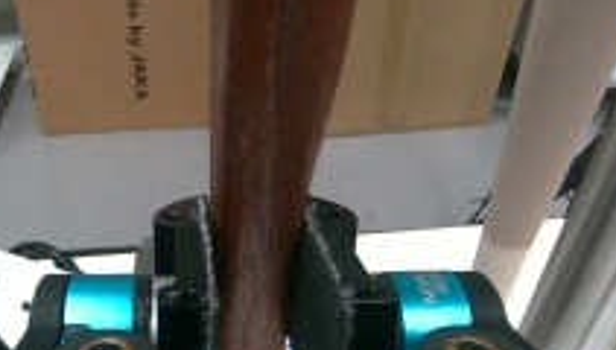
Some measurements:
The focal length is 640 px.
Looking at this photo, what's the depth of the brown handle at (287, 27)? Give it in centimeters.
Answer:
7.6 centimeters
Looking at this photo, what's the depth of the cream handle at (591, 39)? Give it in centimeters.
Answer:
15.7 centimeters
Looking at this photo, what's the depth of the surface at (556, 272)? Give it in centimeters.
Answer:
13.7 centimeters
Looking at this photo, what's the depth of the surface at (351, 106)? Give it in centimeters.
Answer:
199.7 centimeters
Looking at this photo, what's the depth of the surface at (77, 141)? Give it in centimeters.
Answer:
186.7 centimeters
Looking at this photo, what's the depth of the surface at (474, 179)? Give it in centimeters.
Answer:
188.8 centimeters
